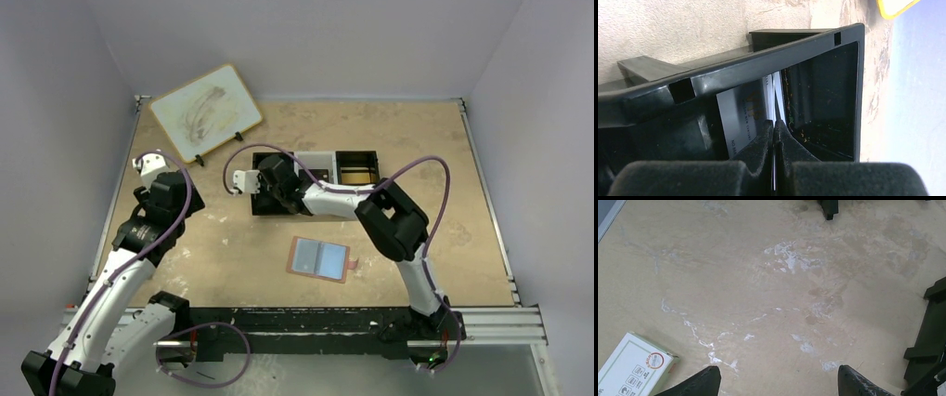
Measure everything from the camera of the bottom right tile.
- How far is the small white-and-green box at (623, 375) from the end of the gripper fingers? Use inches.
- 8.2 in.
